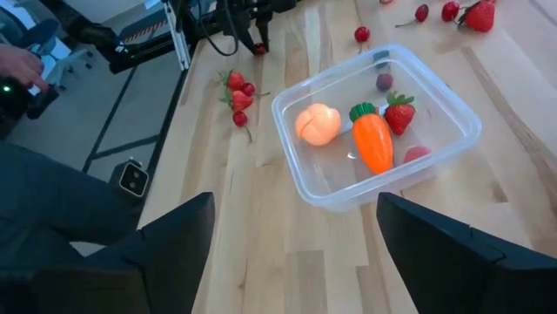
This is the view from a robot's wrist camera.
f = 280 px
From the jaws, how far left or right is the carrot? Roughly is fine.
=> right: 9 cm
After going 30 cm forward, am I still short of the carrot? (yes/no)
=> no
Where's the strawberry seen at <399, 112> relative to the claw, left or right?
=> right
